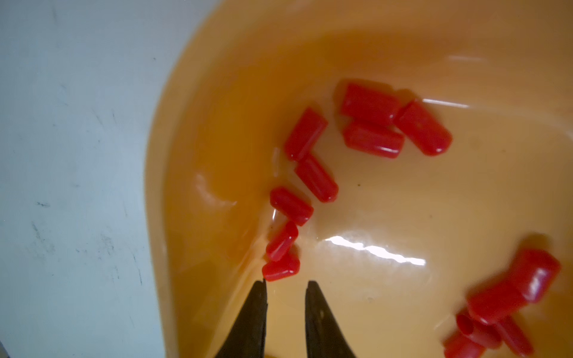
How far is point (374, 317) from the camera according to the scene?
0.429 feet

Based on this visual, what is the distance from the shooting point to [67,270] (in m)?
0.18

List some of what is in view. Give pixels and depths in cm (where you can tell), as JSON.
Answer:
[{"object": "small red plastic sleeves", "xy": [280, 268], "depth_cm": 12.2}, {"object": "glossy yellow plastic tray", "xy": [198, 154]}]

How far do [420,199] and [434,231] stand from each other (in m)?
0.02

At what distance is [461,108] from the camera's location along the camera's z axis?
8.3 cm

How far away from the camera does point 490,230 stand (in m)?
0.10

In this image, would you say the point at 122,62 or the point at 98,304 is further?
the point at 98,304

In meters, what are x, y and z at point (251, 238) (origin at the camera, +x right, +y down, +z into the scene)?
(-0.021, 0.035, 0.122)

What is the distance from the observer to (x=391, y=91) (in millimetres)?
86

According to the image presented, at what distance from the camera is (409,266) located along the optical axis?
0.375 feet

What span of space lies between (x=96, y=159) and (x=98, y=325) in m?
0.18

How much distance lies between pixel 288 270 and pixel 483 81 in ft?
0.41

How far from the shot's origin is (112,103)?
0.11m

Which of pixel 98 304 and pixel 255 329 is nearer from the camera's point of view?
pixel 255 329

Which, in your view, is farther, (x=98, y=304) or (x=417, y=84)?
(x=98, y=304)

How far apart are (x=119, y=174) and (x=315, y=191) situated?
127 millimetres

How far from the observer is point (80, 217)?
15.2 cm

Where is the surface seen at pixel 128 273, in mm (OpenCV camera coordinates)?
(-130, 74, 164)
